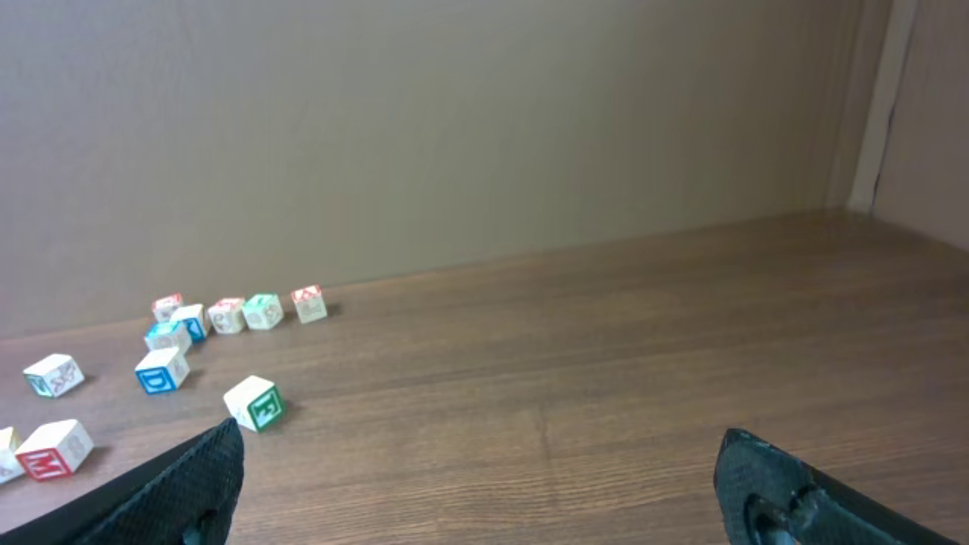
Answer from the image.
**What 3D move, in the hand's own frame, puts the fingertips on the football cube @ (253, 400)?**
Shift 18 cm left, 18 cm down and 24 cm forward.

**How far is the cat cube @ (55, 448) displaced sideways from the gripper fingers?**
My estimate is 32 cm left.

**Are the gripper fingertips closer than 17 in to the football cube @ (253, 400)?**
Yes.

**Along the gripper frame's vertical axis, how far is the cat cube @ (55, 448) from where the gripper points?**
The up/down offset of the cat cube @ (55, 448) from the tool axis, in gripper coordinates, is 20 cm down.

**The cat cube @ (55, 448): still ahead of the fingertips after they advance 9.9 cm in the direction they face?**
Yes.

